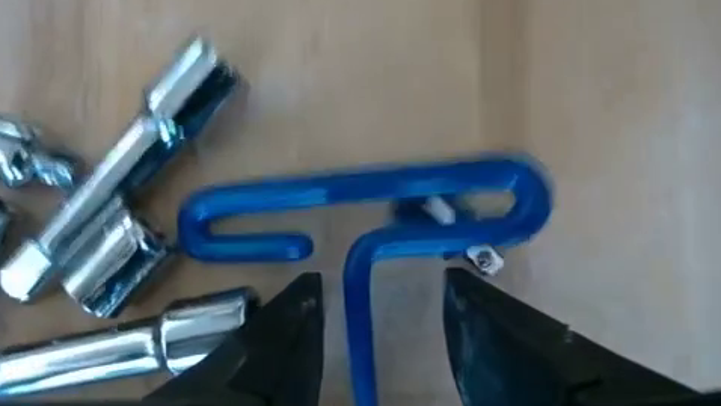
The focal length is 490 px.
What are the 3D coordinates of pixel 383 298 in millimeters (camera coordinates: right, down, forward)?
(5, 22, 113)

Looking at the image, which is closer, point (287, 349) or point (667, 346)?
point (287, 349)

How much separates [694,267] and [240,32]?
0.120 meters

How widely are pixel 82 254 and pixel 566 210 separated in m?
0.108

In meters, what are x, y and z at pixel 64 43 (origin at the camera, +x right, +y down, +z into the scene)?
(-0.073, -0.039, 0.116)

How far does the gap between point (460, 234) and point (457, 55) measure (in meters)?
0.045

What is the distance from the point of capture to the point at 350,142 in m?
0.116

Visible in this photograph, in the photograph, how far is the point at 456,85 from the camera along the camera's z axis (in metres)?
0.119

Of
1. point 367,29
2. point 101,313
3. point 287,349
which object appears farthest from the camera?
point 367,29

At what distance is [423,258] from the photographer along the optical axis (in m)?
0.114

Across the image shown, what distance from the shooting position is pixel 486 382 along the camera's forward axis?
8.6 centimetres

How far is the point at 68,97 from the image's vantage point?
114 mm

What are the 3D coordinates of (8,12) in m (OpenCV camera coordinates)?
(-0.087, -0.047, 0.116)

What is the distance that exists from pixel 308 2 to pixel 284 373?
0.090 metres

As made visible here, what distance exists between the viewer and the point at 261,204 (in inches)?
4.17

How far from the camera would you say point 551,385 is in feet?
0.217

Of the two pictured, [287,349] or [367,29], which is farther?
[367,29]

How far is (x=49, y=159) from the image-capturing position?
0.104 m

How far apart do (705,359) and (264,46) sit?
12.6 centimetres

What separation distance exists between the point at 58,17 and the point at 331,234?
8.6 cm

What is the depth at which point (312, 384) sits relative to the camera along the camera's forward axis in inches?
3.72

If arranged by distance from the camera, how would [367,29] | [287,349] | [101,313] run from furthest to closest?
[367,29], [101,313], [287,349]
